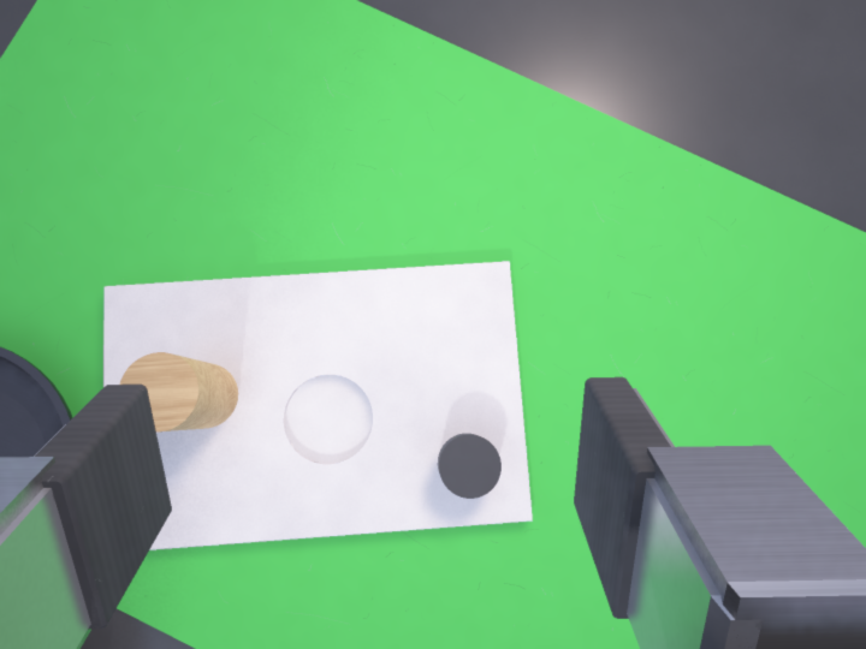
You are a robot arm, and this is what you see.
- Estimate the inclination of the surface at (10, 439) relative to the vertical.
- 90 deg
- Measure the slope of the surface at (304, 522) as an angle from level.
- 0 deg
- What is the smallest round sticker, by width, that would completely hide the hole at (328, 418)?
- 2 in
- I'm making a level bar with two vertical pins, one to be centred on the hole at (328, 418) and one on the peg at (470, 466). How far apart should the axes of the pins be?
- 3 in
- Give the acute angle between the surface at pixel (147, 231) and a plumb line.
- 90 deg
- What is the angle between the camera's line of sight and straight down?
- 8 deg
